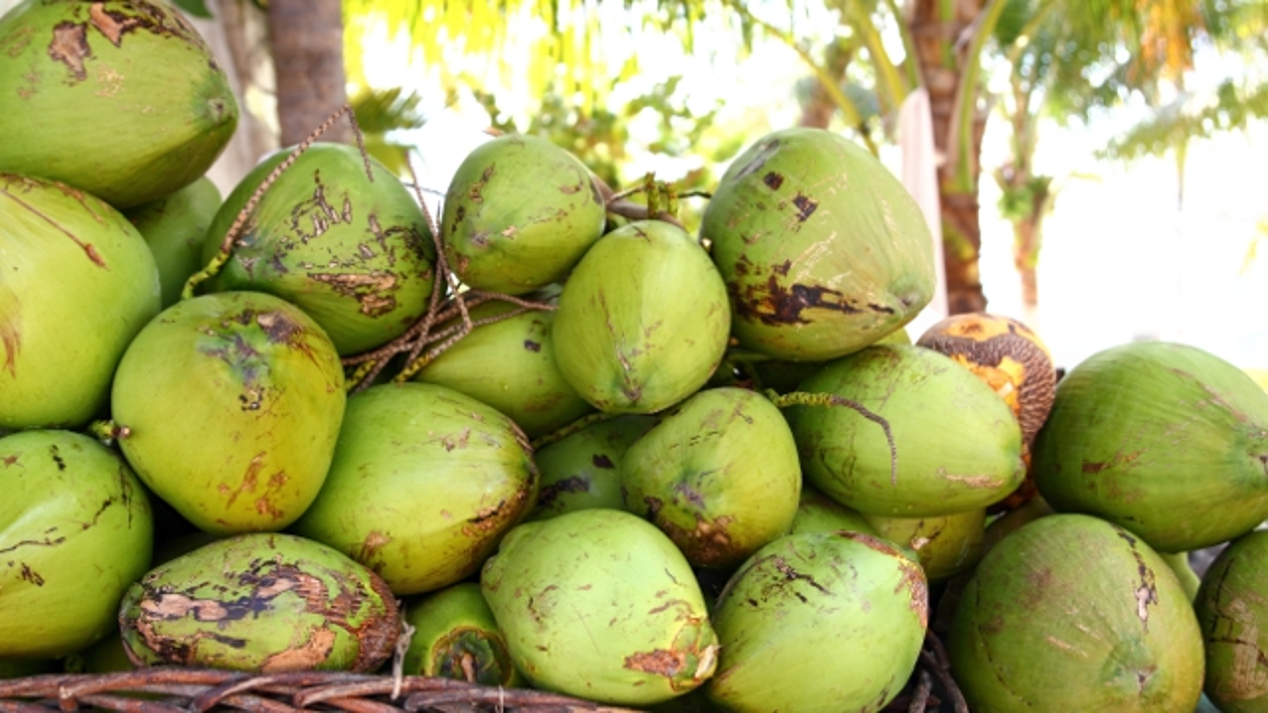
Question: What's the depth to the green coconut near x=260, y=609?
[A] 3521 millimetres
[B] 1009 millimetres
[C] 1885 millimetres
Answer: [B]

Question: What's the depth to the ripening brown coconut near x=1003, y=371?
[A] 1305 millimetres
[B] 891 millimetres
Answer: [A]

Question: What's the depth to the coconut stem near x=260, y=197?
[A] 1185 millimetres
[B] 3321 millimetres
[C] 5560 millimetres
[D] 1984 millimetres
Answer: [A]

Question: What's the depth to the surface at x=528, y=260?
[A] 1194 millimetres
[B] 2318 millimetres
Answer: [A]

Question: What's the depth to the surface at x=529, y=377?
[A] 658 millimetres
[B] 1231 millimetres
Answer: [B]

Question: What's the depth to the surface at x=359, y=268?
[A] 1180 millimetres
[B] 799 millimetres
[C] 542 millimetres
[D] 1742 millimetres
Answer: [A]

